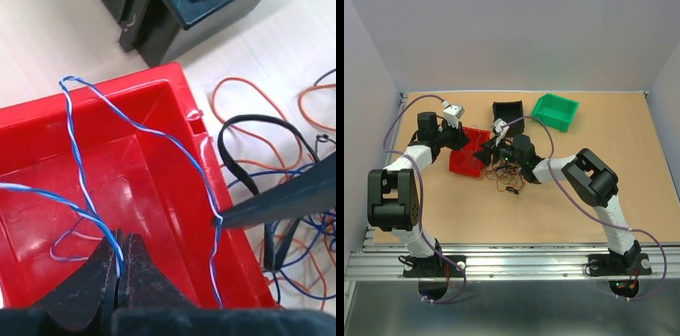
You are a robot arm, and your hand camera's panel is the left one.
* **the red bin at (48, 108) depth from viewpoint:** 17 centimeters
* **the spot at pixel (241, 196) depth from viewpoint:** 27 centimeters
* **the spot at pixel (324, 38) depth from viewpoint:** 33 centimeters
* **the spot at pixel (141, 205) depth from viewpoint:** 25 centimeters
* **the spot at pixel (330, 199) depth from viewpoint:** 17 centimeters
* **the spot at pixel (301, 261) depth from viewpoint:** 28 centimeters
